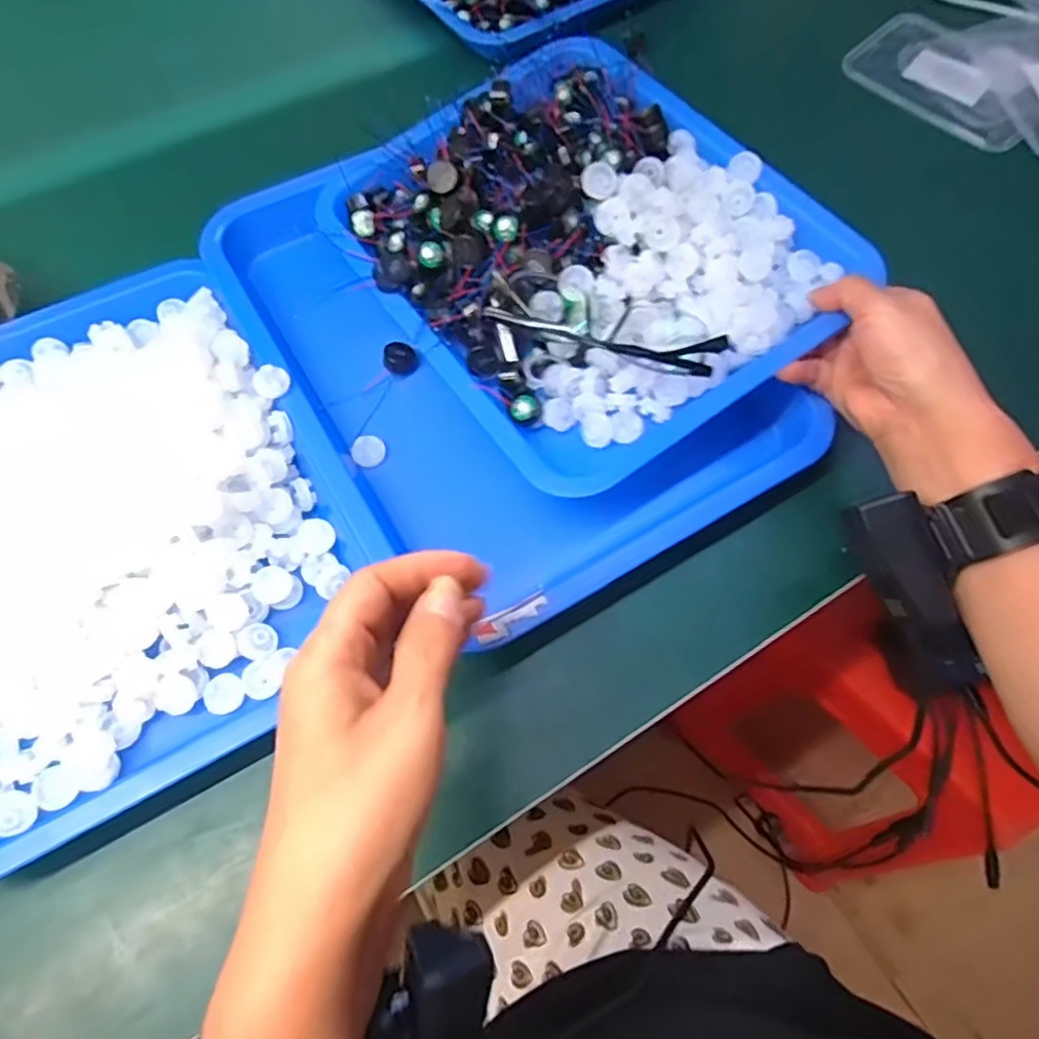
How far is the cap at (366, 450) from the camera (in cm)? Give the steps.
Edges: (349, 452), (387, 452)
True size ~ 2.4 cm
Size in pixels = 387 - 349 = 38 px
Focal length ~ 670 px
Depth = focal length * true size / size in pixels = 670 * 2.4 / 38 = 42.3 cm
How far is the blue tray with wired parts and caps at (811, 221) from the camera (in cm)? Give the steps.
Edges: (447, 104), (701, 427)
True size ~ 26.8 cm
Size in pixels = sqrt((701 - 447)**2 + (427 - 104)**2) = 411 px
Depth = focal length * true size / size in pixels = 670 * 26.8 / 411 = 43.7 cm
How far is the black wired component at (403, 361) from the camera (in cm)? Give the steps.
Edges: (382, 359), (420, 359)
True size ~ 2.6 cm
Size in pixels = 420 - 382 = 38 px
Depth = focal length * true size / size in pixels = 670 * 2.6 / 38 = 45.8 cm
